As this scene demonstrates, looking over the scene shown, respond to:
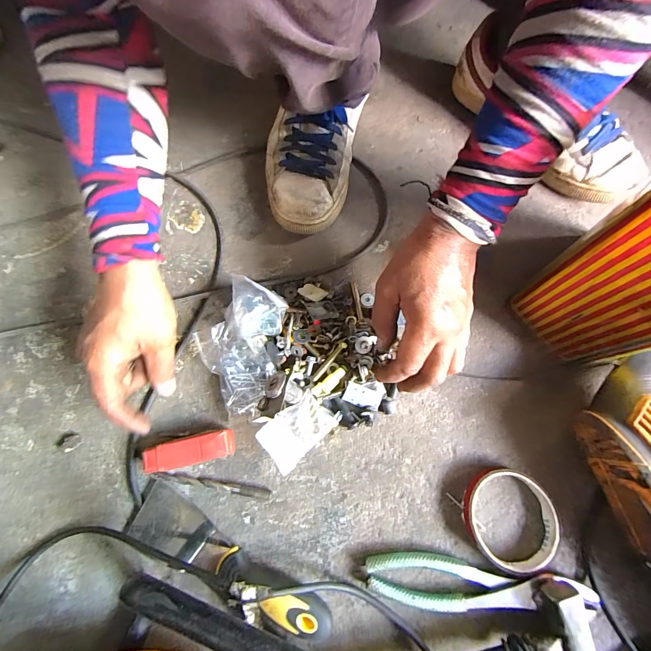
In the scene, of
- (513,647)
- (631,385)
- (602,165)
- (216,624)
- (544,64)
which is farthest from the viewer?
(602,165)

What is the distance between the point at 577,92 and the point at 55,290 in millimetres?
537

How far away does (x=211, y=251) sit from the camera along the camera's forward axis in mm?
419

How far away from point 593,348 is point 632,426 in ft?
0.236

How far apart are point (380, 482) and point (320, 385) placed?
0.380 ft

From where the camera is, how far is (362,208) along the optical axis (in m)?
0.436

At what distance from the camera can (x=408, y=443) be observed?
13.63 inches

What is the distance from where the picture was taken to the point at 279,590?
0.280 metres

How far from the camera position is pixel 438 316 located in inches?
10.09

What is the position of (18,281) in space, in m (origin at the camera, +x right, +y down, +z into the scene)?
(-0.387, -0.056, 0.415)

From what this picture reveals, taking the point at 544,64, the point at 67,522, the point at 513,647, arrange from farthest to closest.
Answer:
the point at 67,522 → the point at 513,647 → the point at 544,64

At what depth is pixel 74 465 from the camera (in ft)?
1.151

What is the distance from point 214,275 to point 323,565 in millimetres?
335

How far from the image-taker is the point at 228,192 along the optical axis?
0.445m

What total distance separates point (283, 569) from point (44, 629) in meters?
0.232

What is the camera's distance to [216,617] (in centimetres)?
21.6

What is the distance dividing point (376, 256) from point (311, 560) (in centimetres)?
33.5

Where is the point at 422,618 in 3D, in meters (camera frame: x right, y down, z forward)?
(0.089, 0.267, 0.300)

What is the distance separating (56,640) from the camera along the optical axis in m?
0.308

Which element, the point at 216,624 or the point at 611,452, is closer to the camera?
the point at 216,624

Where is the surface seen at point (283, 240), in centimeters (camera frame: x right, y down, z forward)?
(-5.3, -10.9, 42.2)

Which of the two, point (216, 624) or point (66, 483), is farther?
point (66, 483)
